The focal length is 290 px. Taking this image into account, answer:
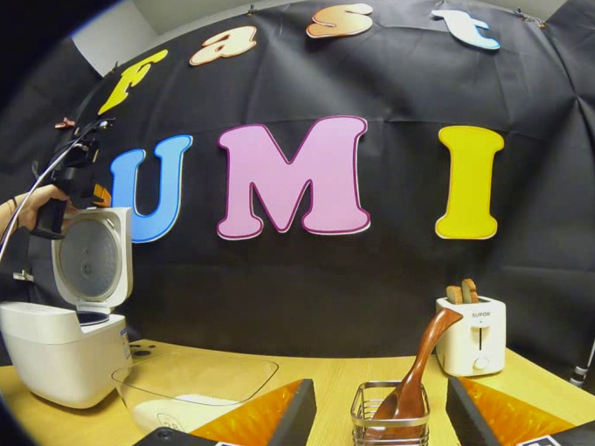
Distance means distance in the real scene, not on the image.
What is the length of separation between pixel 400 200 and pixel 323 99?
1.152 ft

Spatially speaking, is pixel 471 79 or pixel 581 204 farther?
pixel 471 79

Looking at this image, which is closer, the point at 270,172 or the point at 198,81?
the point at 270,172

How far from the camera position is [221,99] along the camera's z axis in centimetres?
70.1

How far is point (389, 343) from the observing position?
608 millimetres

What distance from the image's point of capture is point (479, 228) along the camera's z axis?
0.542 meters

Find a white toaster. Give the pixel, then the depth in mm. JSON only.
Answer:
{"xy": [475, 337], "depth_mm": 383}

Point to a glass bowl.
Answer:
(199, 377)

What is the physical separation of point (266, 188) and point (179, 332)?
0.539 m

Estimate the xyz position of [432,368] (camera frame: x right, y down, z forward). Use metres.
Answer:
(0.276, 0.355, 0.463)

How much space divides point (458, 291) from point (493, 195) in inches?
10.95

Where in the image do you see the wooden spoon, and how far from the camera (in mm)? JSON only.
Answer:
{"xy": [426, 350], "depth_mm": 235}

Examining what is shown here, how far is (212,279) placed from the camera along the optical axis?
69.0 centimetres

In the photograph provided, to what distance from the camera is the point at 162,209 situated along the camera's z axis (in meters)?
0.697

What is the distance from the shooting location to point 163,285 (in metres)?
0.721

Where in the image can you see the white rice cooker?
(64,360)

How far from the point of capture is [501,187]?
1.711ft

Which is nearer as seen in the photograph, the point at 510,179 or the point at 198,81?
the point at 510,179

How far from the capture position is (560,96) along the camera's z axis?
45.6 centimetres

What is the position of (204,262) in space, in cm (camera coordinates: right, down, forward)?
(-24.4, 10.4, 68.8)

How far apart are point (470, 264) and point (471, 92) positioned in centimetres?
52.3
